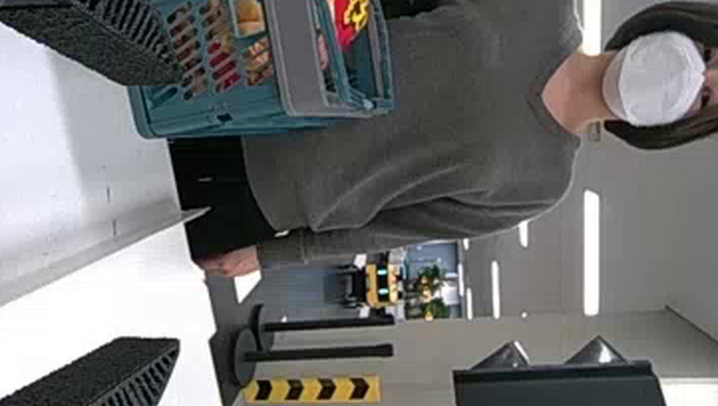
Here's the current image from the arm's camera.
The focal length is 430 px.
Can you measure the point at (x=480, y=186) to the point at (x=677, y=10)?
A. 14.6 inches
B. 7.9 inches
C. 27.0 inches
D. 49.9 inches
A
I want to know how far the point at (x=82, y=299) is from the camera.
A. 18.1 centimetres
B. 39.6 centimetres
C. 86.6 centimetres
B
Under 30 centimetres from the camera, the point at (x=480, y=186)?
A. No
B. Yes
A
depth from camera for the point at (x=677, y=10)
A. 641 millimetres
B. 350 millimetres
A
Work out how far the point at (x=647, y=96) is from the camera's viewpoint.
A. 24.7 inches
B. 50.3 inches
A
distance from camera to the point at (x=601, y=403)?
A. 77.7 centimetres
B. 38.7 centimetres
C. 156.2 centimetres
C
